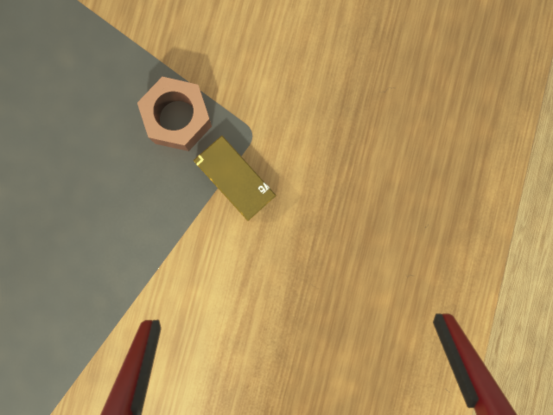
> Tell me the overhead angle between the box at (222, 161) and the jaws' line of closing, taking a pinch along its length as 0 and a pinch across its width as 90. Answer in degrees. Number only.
49
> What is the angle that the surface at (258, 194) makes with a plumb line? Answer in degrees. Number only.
90
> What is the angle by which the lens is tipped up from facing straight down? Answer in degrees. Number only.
5
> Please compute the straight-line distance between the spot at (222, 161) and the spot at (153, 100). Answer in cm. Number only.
5.5
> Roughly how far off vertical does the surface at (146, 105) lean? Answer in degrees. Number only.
90
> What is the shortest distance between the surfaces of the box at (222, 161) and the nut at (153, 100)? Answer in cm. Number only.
0.8
